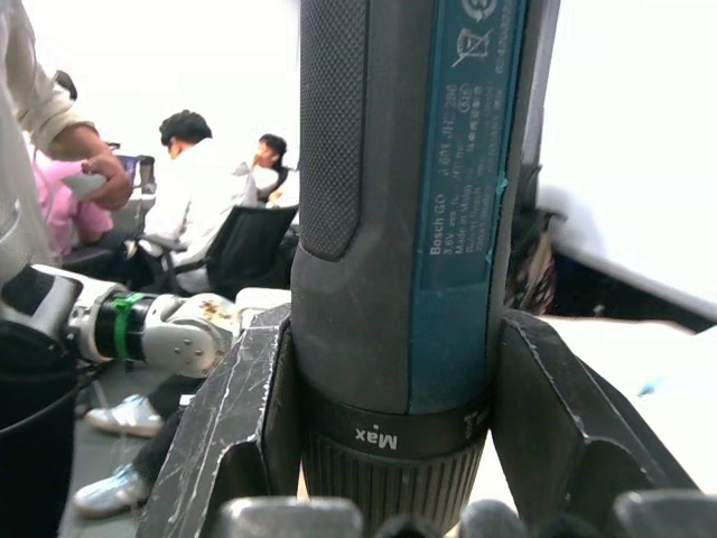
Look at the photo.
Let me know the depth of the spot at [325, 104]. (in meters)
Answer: 0.064 m
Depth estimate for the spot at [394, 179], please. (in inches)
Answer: 2.4 in
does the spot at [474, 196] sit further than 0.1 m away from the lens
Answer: no
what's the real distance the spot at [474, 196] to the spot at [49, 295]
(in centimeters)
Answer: 39.3 cm
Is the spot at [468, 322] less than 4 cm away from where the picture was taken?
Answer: no
